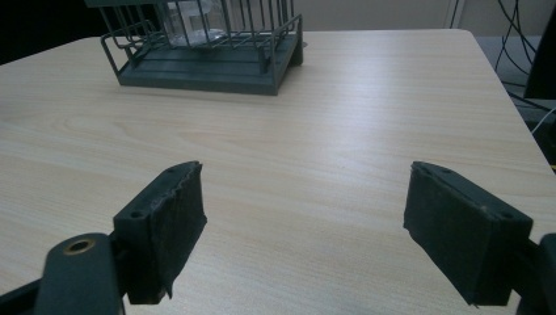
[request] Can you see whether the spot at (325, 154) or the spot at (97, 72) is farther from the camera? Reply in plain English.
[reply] Comparing the spot at (97, 72) and the spot at (325, 154), the more distant object is the spot at (97, 72).
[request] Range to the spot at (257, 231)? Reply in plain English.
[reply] Relative to the camera, the spot at (257, 231) sits at a depth of 16.7 centimetres.
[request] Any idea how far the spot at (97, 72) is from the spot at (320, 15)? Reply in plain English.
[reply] Between the spot at (97, 72) and the spot at (320, 15), the distance is 144.3 centimetres.
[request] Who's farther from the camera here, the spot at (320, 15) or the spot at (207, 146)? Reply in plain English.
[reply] Of the spot at (320, 15) and the spot at (207, 146), the one sitting further away is the spot at (320, 15).
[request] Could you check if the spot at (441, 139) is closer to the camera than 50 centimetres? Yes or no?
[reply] Yes
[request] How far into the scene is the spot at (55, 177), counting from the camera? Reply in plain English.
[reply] The depth of the spot at (55, 177) is 23.0 centimetres.
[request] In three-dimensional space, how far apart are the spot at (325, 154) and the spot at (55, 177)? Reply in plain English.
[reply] The distance of the spot at (325, 154) from the spot at (55, 177) is about 21.9 centimetres.
